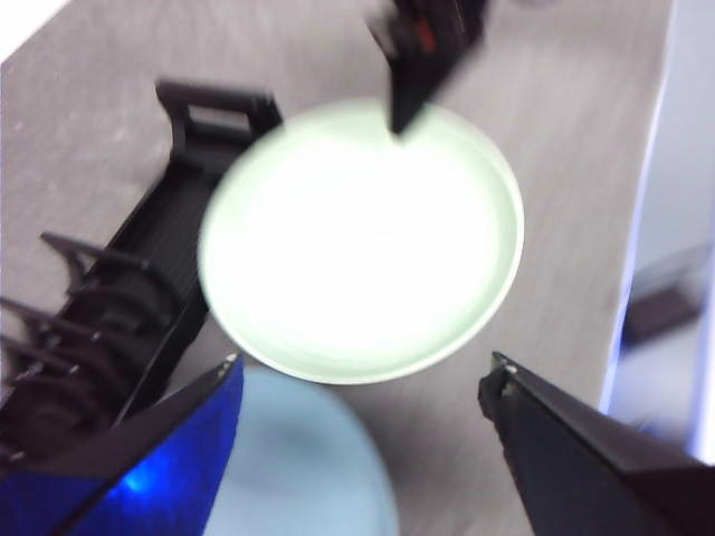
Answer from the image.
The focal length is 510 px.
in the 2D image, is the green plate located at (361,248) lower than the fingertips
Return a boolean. false
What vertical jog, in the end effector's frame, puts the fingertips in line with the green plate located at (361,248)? down: 3.0 centimeters
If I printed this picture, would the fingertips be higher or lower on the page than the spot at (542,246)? lower
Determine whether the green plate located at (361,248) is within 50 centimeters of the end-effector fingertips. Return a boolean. true
